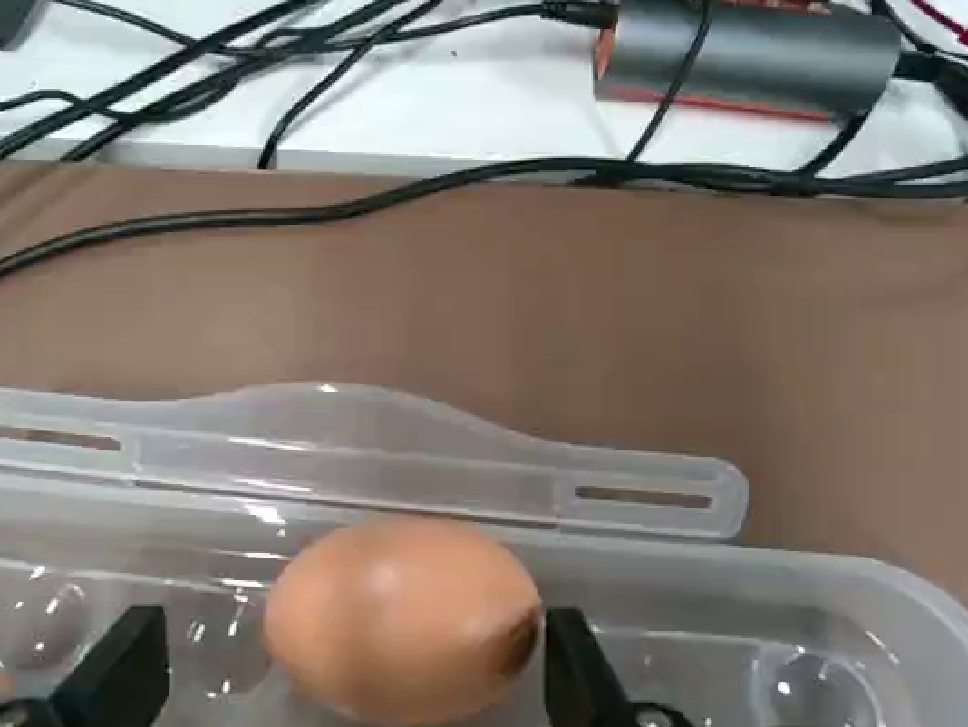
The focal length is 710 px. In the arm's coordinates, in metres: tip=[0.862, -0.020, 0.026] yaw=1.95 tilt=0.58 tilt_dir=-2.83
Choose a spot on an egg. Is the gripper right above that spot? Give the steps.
Egg: pixel (401, 620)
Where the gripper would land: (359, 622)
Gap right in the image ≈ 0.008 m
Gap up in the image ≈ -0.003 m
Image right, in the arm's axes = (cos(yaw), sin(yaw)) = (cos(1.95), sin(1.95)) = (-0.370, 0.929)
Image up, in the arm's axes = (-sin(yaw), cos(yaw)) = (-0.929, -0.370)
Move = gap right * image right + gap up * image up = 0.008 * (-0.370, 0.929) + (-0.003) * (-0.929, -0.370) = (0.000, 0.009) m
New position = tip + move = (0.862, -0.020) + (0.000, 0.009) = (0.862, -0.011) m
Length of the move = sqrt(0.000^2 + 0.009^2) = 0.009 m
Lined up (within 0.02 m)? 0.009 < 0.02, so yes
